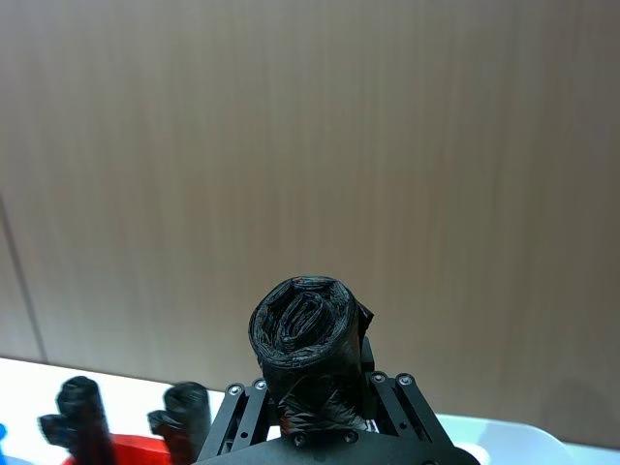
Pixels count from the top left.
(1) How far does the camera sit from the spot at pixel <342, 317>? I need it in cm. No need to be exact.
Solution: 12 centimetres
(2) Range to the spot at pixel <485, 196>? I need it in cm. No need to be exact.
Solution: 40 centimetres
(3) the depth at the spot at pixel <81, 101>? I need it in cm. No need to be exact.
Solution: 49 centimetres
(4) What's the camera depth reading for the spot at pixel <284, 327>? I need it in cm. No need to be exact.
Solution: 12 centimetres
(5) What's the range from the camera to the spot at pixel <394, 422>? I need it in cm. No need to be exact.
Solution: 12 centimetres
(6) What is the Euclidean distance between the spot at pixel <81, 101> and the spot at pixel <394, 422>? I need it in cm. No need to be exact.
Solution: 54 centimetres
(7) How far is it from the spot at pixel <485, 196> over to the spot at pixel <612, 251>? I need it in cm. No need to be exact.
Solution: 14 centimetres
(8) Measure the spot at pixel <284, 327> to the spot at pixel <342, 317>, straight line. I need it in cm. No need to be exact.
Solution: 2 centimetres
